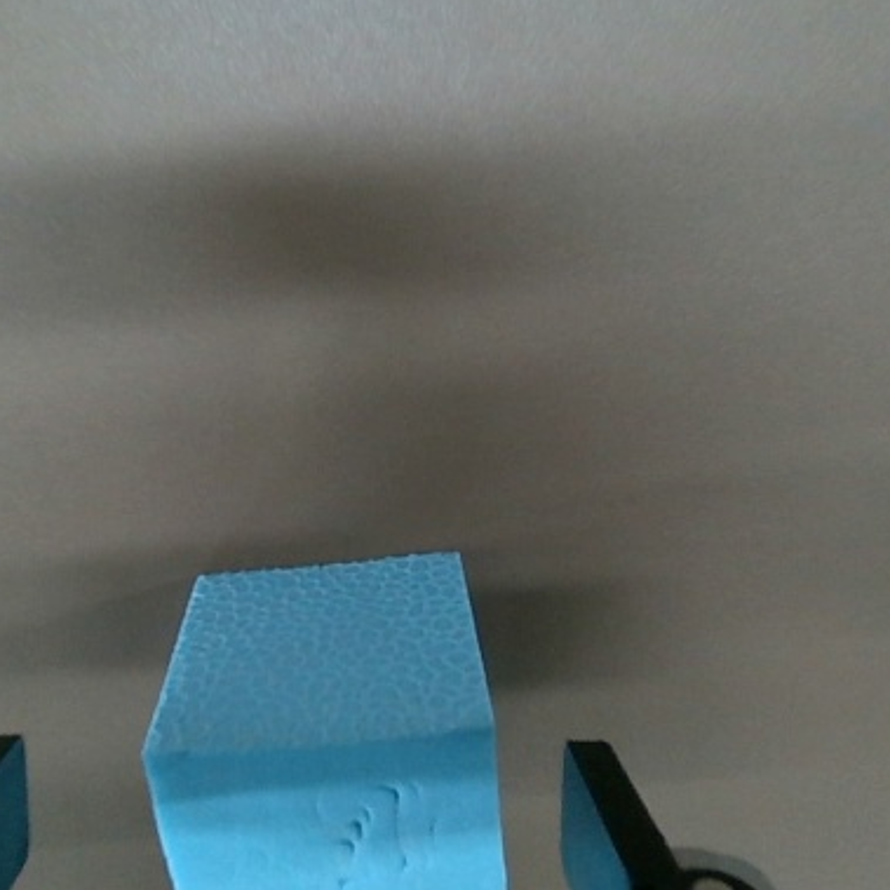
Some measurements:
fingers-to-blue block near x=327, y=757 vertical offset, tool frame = Up 0.5 inches.
